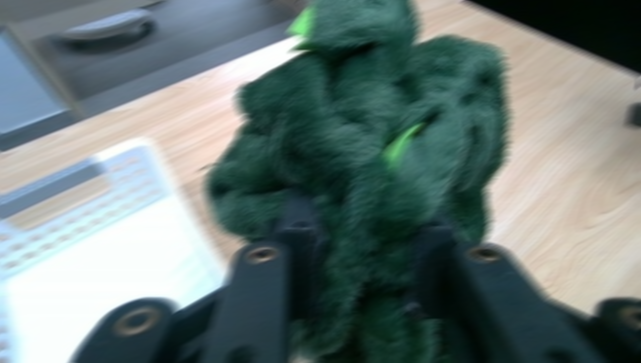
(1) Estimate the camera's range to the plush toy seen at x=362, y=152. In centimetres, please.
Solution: 7.4
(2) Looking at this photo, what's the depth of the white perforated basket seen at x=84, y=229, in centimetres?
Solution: 30.9
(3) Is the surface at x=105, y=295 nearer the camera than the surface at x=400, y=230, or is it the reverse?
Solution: surface at x=400, y=230
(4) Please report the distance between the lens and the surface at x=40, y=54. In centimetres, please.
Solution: 112.7
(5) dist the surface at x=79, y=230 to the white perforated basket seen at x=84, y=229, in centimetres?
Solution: 0.4
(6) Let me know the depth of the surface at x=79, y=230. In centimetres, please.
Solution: 30.7
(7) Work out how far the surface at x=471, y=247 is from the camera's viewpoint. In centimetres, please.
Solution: 7.2
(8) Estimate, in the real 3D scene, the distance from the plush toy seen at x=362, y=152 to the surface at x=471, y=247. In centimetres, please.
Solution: 3.1
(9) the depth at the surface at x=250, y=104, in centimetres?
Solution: 10.3
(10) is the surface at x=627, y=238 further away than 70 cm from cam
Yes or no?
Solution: No.
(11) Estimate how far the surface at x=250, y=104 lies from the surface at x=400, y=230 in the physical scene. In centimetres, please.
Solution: 5.9
